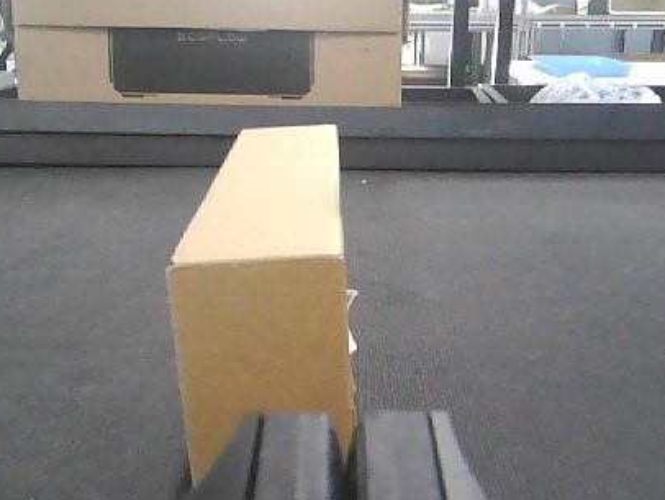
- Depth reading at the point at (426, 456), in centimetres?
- ~10.6 cm
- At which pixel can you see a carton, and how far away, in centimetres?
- (210, 35), 97.1 cm
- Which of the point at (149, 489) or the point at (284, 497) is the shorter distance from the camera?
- the point at (284, 497)
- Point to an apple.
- I can't spot any apple.
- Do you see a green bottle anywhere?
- nope
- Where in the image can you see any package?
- (264, 320)
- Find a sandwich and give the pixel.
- I can't find the sandwich in this picture.
